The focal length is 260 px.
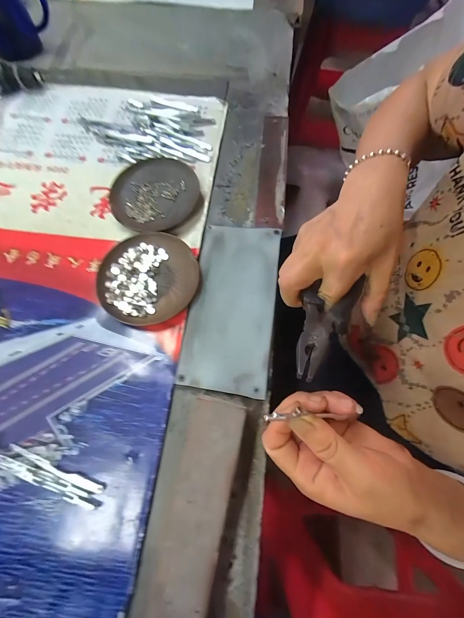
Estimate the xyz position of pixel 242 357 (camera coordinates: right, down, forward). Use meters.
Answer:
(0.011, 0.051, 0.270)

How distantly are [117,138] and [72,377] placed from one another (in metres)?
0.34

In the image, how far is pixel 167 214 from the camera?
334 mm

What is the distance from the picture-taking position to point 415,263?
27.7 cm

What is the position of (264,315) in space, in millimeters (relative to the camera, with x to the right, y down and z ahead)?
(35, 7, 279)

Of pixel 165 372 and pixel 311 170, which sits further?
pixel 311 170

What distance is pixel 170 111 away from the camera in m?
0.40

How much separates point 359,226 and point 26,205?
419 mm

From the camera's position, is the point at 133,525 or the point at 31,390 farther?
the point at 31,390

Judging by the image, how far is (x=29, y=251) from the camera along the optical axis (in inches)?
13.01

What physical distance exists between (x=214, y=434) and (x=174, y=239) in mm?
221

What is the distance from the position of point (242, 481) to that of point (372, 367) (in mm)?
206

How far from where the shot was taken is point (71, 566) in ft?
0.74

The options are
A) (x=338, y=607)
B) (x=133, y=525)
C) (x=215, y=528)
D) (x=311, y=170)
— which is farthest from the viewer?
(x=311, y=170)

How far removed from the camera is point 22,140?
0.40 metres

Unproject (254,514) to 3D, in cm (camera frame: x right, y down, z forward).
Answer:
(2.1, 18.9, 23.6)

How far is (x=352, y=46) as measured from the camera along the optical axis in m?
0.84

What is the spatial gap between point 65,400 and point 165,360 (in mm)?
110

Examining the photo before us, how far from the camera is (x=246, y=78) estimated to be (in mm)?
436

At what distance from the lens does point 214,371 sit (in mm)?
266

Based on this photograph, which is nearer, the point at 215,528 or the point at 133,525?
the point at 215,528

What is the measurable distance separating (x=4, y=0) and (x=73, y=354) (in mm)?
589

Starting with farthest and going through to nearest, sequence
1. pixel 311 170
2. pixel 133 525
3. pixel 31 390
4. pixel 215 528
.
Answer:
1. pixel 311 170
2. pixel 31 390
3. pixel 133 525
4. pixel 215 528
